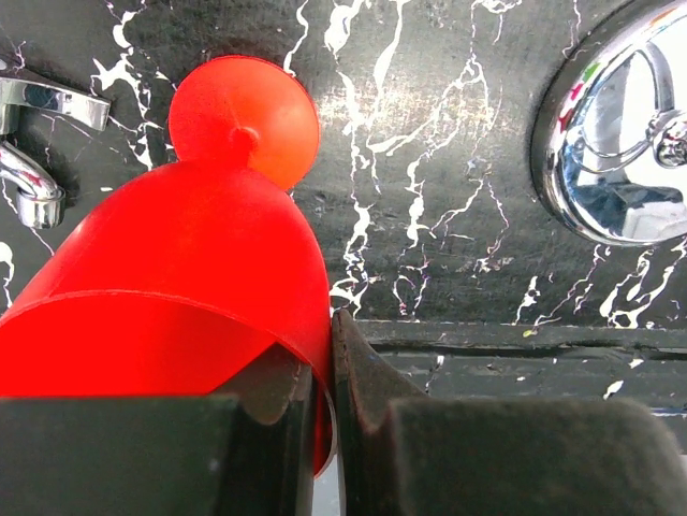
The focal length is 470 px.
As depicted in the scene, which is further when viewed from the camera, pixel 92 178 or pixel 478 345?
pixel 478 345

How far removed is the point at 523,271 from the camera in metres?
0.320

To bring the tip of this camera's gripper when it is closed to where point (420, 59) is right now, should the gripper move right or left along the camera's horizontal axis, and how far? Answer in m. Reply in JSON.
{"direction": "right", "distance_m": 0.045}

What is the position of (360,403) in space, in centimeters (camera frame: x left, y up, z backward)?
(-0.3, -2.3, -7.4)

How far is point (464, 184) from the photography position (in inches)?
10.94

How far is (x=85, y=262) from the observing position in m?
0.090

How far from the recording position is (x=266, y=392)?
0.081m

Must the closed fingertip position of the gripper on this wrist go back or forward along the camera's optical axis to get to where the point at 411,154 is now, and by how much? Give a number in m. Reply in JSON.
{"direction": "forward", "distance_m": 0.115}

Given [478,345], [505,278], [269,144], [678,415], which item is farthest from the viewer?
[678,415]

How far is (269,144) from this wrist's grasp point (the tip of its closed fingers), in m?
0.107

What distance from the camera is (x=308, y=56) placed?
23.0cm

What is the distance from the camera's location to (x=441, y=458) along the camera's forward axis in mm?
32

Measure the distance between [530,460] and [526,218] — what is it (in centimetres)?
28.7

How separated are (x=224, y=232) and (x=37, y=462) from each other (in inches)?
2.99

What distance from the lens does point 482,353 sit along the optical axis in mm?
364

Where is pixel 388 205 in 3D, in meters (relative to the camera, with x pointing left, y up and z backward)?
(-0.027, 0.031, -0.281)

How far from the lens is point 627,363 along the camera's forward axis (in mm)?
389

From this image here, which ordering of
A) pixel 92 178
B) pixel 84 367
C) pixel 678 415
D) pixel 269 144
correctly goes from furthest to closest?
pixel 678 415 → pixel 92 178 → pixel 269 144 → pixel 84 367

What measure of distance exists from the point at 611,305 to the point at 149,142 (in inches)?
13.15

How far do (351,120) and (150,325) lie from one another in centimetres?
15.5

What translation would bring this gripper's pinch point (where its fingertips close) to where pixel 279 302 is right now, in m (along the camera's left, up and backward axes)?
(0.007, 0.010, 0.052)

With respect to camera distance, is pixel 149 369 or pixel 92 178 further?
pixel 92 178

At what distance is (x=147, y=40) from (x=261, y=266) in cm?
17.4

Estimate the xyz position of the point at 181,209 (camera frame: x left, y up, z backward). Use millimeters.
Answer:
(37, 11, -105)

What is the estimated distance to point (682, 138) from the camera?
248 millimetres

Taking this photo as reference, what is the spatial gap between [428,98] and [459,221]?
8.1 centimetres
